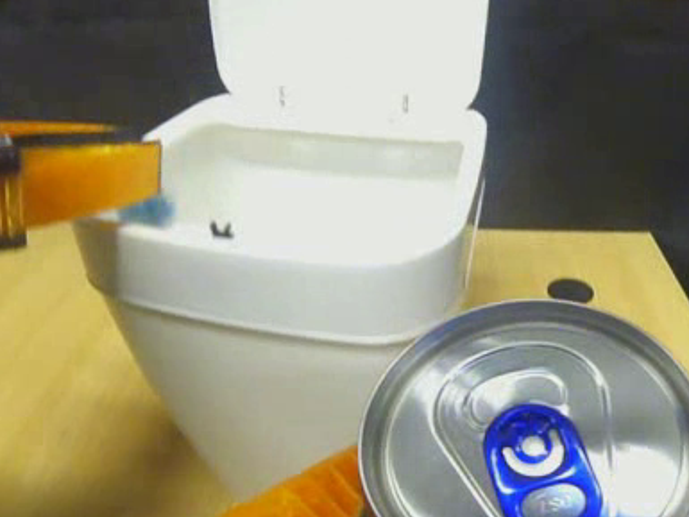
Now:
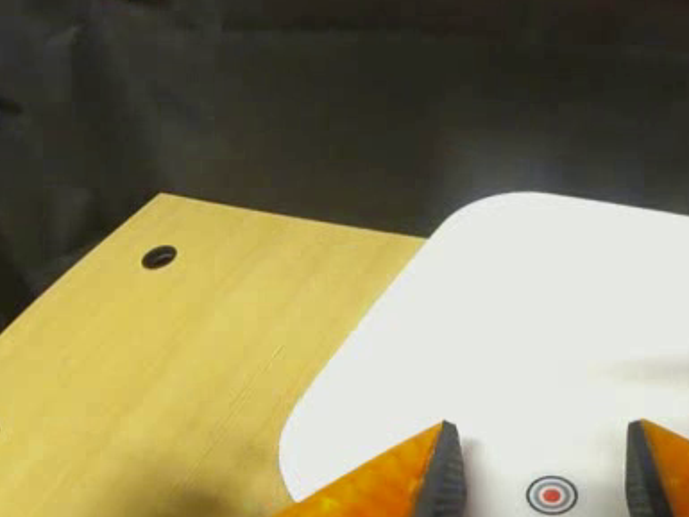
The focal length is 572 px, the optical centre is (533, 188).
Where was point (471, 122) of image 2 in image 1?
hidden
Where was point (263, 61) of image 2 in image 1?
[77, 49]
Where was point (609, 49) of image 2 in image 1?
hidden
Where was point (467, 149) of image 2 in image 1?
hidden
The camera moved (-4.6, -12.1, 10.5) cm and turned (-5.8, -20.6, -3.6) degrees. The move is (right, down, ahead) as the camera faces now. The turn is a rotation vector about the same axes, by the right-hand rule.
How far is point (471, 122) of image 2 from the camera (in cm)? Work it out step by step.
Match in image 1: hidden, so can't triangulate
Depth by eye ≈ 48.8 cm
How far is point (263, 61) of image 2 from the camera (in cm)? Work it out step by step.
Match in image 1: (77, 49)
Lens distortion: too large to triangulate
Depth by eye ≈ 49.3 cm
